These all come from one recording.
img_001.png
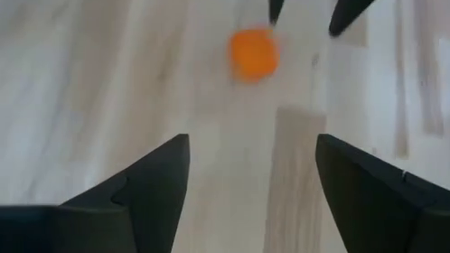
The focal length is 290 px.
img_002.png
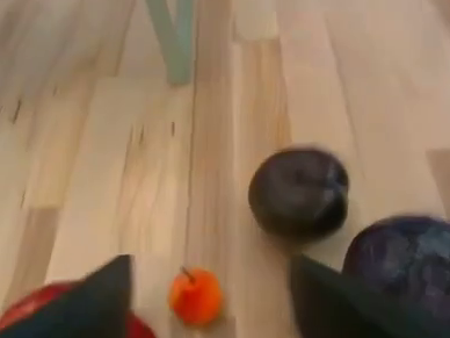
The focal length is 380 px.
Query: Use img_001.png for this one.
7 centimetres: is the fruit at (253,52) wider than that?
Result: no
